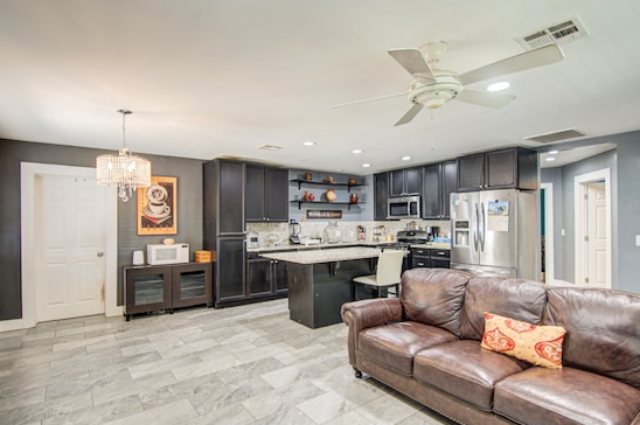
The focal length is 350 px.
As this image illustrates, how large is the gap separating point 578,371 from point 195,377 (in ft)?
9.37

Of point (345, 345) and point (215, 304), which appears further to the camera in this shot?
point (215, 304)

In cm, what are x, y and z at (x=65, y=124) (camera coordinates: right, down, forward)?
(-272, -94, 377)

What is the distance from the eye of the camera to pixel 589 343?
2.07 meters

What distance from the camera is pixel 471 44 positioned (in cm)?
212

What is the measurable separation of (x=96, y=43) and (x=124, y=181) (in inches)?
70.4

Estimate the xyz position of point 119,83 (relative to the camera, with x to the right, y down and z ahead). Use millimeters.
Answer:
(-1510, -970, 2663)

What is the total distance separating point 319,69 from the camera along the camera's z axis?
2.44m

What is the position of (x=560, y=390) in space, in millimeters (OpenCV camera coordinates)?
(1263, 939, 1806)

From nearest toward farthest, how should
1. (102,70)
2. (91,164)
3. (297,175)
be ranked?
(102,70)
(91,164)
(297,175)

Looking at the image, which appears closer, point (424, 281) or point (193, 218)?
point (424, 281)

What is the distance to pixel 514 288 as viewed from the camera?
255cm

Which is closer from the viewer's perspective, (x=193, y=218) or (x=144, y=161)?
(x=144, y=161)

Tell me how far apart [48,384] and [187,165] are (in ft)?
11.9

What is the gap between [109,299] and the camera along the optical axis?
16.6 ft

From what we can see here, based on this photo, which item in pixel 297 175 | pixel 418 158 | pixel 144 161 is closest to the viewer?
pixel 144 161

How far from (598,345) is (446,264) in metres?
3.69

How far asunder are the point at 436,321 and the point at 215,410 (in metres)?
1.87

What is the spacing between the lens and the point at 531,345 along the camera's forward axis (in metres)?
2.21

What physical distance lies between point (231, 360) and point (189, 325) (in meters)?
1.48

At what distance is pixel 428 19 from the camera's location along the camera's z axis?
1859mm

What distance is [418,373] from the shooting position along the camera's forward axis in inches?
92.8

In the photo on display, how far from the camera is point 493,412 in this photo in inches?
77.4
